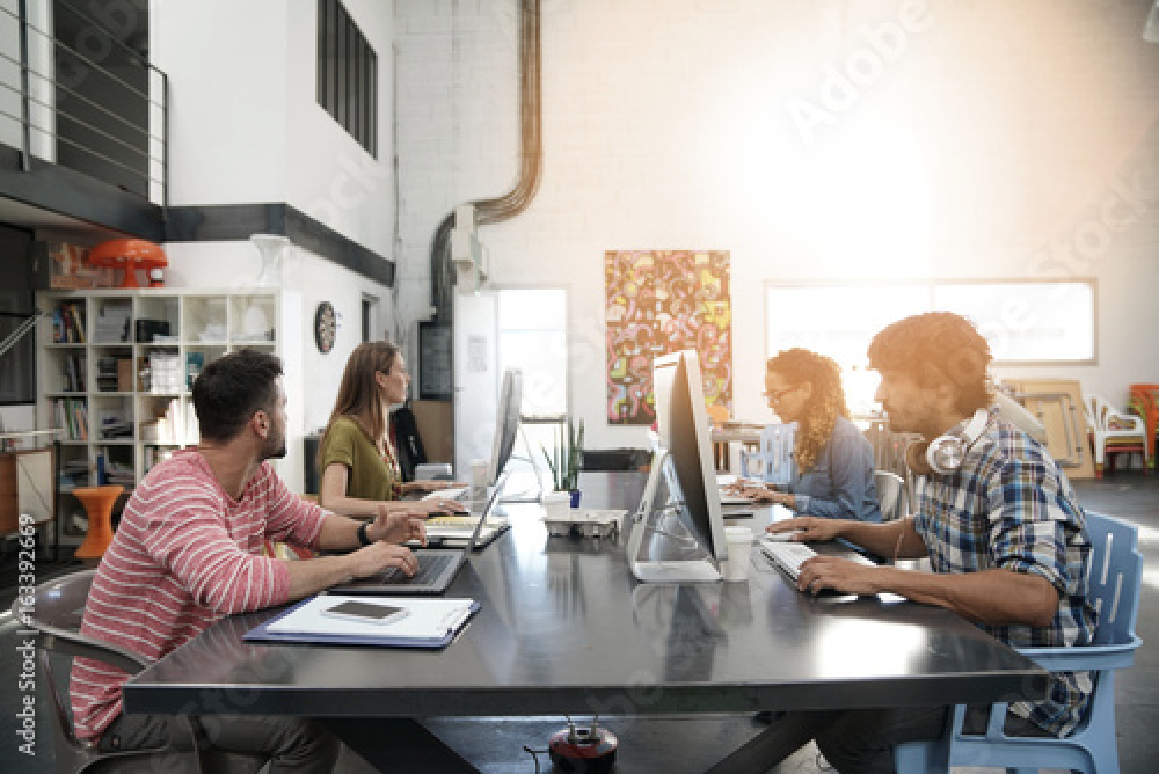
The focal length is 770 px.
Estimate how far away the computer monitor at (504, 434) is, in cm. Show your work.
Opposite edges: (512, 369), (497, 482)
Real size ≈ 31.8 cm
Size in pixels = sqrt((512 - 497)^2 + (482 - 369)^2) = 114 px
Distance from the camera = focal length * real size / size in pixels = 770 * 31.8 / 114 = 214.8 cm
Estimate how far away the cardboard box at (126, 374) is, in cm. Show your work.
Opposite edges: (126, 358), (127, 391)
Real size ≈ 23.3 cm
Size in pixels = sqrt((127 - 126)^2 + (391 - 358)^2) = 33 px
Distance from the camera = focal length * real size / size in pixels = 770 * 23.3 / 33 = 543.7 cm
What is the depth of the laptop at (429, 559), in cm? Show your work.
Opposite edges: (336, 592), (504, 484)
Real size ≈ 39.3 cm
Size in pixels = sqrt((504 - 336)^2 + (592 - 484)^2) = 200 px
Distance from the camera = focal length * real size / size in pixels = 770 * 39.3 / 200 = 151.3 cm
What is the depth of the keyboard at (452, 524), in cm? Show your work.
Opposite edges: (425, 522), (478, 522)
Real size ≈ 14.2 cm
Size in pixels = 478 - 425 = 53 px
Distance from the camera = focal length * real size / size in pixels = 770 * 14.2 / 53 = 206.3 cm
